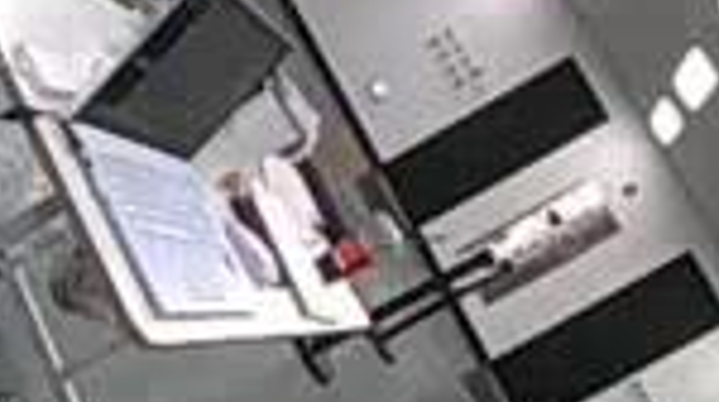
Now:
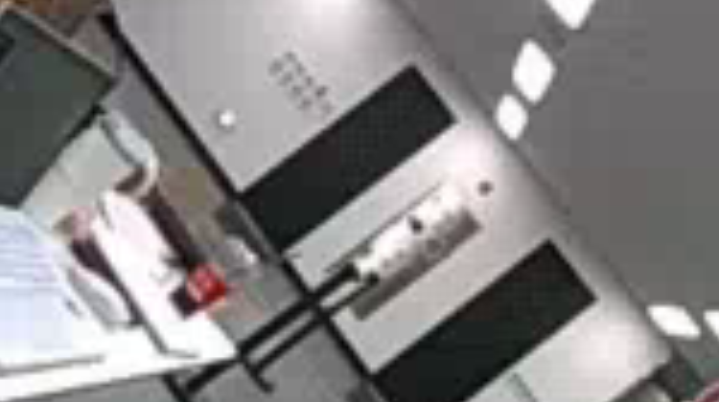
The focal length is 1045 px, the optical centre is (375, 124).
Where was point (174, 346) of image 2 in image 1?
[315, 311]
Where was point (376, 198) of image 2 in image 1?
[518, 186]
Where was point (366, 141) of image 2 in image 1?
[515, 127]
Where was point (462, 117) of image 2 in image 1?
[615, 115]
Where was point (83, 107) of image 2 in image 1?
[260, 71]
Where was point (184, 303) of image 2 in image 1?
[327, 270]
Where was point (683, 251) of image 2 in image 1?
out of view
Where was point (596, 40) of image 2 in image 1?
out of view
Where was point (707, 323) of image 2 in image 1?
out of view
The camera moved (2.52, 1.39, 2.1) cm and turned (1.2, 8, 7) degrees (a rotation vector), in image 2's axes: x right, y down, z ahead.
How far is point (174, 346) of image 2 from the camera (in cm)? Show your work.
Same point in image 1: (315, 311)
Lens distortion: small
Without the rotation = (315, 311) rotated by (-1.2, -8, -7) degrees = (192, 352)
Shift in x = 192 - 174 = 18 px
Pixels from centre = 192 - 375 = -183 px
Depth = (focal length × move right - pixels from centre × move ahead) / shift = (1045 × 2.52 - (-183) × 2.1) / 18 = (2633.4 - (-384.3)) / 18 = 3017.7 / 18 = 167.6 cm
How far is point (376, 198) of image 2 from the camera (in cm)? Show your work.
Same point in image 1: (518, 186)
Lens distortion: small
Without the rotation = (518, 186) rotated by (-1.2, -8, -7) degrees = (379, 198)
Shift in x = 379 - 376 = 3 px, too small to triangulate
Depth ≈ 944.8 cm
